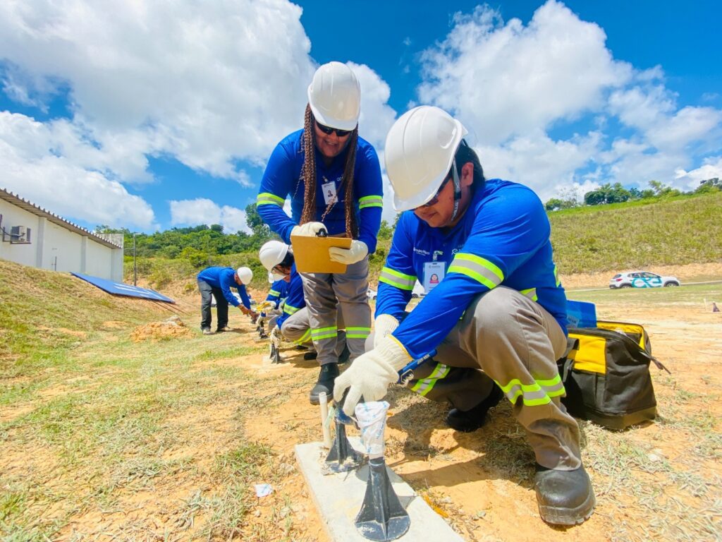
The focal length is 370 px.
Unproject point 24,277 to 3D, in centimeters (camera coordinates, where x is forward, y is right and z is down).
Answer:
(935, -842, 17)

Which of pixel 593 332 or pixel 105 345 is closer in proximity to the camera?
pixel 593 332

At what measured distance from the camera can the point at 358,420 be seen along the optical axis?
3.84 feet

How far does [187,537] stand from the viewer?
1.18 meters

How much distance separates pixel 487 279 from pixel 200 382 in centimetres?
250

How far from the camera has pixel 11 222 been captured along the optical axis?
652 inches

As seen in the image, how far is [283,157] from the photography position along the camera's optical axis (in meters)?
2.61

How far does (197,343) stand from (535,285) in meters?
5.58

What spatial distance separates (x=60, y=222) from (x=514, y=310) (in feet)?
80.9

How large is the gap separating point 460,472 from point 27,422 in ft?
7.68

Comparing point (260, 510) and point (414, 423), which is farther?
point (414, 423)

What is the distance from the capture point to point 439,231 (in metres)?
1.81

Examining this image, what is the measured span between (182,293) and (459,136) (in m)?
24.8

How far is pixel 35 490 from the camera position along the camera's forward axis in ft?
4.66

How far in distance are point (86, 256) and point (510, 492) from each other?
88.1 feet

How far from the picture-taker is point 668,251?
82.0 feet

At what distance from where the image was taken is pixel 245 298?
8.15 metres

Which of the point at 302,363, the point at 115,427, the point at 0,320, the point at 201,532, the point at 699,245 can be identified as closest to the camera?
the point at 201,532

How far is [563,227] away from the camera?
3234cm

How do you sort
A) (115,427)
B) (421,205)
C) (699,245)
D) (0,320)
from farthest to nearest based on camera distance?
1. (699,245)
2. (0,320)
3. (115,427)
4. (421,205)

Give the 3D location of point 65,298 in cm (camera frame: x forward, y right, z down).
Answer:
(920, -727, 68)

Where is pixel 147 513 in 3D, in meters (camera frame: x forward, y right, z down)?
(1.29, -0.74, 0.84)

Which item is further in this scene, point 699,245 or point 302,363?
point 699,245
